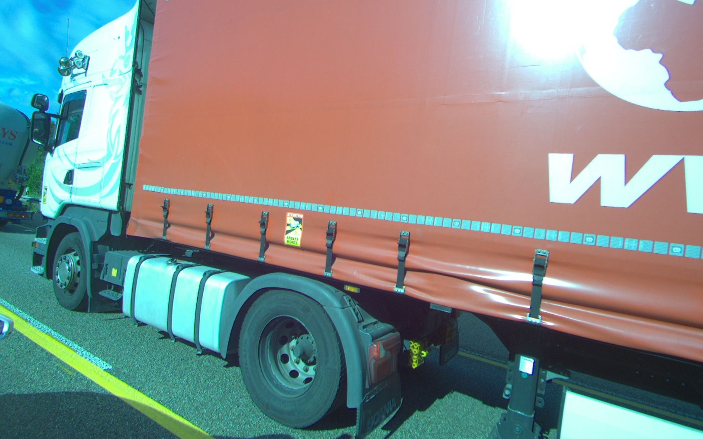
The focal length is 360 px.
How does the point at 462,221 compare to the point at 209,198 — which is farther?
the point at 209,198

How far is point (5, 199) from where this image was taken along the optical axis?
1074 cm

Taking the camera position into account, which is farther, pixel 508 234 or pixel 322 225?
pixel 322 225

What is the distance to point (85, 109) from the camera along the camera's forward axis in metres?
4.83

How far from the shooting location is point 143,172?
440 cm

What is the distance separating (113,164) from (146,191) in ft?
1.43

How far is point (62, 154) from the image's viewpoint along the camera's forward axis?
4859mm

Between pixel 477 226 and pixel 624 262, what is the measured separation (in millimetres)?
861

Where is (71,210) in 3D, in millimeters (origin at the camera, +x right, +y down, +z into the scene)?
(-3921, -245, 5025)

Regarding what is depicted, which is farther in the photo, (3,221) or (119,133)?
(3,221)

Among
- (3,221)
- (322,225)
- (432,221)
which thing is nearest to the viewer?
(432,221)

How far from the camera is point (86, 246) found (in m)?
4.42

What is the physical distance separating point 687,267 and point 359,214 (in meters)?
1.96

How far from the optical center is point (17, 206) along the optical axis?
1120cm

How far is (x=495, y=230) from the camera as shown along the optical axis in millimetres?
2404

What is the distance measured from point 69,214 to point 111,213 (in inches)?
45.4

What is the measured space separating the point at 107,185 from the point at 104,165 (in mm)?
269

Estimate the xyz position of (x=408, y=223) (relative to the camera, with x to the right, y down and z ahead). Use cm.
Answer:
(34, -3, 221)

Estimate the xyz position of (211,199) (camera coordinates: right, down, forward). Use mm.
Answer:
(-1227, -251, 3130)

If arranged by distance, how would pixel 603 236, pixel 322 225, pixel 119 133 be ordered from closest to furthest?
1. pixel 603 236
2. pixel 322 225
3. pixel 119 133

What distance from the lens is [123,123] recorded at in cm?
411

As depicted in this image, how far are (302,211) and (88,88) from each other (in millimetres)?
4081

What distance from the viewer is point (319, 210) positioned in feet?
8.11
